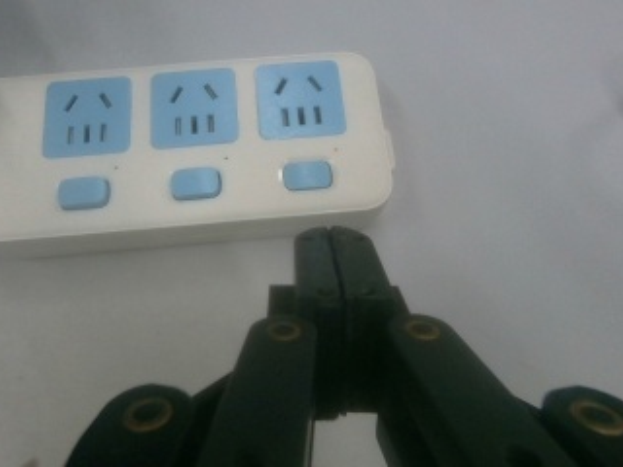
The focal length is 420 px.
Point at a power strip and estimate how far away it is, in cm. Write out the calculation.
Position in the image: (172, 146)
Edge pixels: (163, 67), (177, 242)
Size in pixels = sqrt((177 - 163)**2 + (242 - 67)**2) = 176 px
Physical size ~ 7.1 cm
Depth = focal length * physical size / size in pixels = 420 * 7.1 / 176 = 16.9 cm
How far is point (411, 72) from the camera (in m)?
0.206
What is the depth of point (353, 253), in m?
0.097
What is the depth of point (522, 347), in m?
0.173
